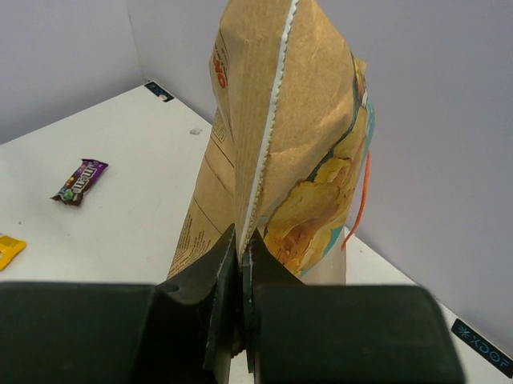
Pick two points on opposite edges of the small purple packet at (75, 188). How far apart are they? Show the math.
Actual span ~ 11.9 cm
Edge pixels: (64, 203), (97, 161)
Span in pixels = sqrt((97 - 64)**2 + (203 - 161)**2) = 53 px
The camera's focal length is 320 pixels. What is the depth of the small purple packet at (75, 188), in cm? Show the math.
Distance from the camera = focal length * actual span / span in pixels = 320 * 11.9 / 53 = 71.8 cm
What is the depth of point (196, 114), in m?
0.88
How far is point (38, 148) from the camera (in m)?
0.76
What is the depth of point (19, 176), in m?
0.70
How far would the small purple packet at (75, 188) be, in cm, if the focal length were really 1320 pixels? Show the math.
Distance from the camera = focal length * actual span / span in pixels = 1320 * 11.9 / 53 = 296.4 cm
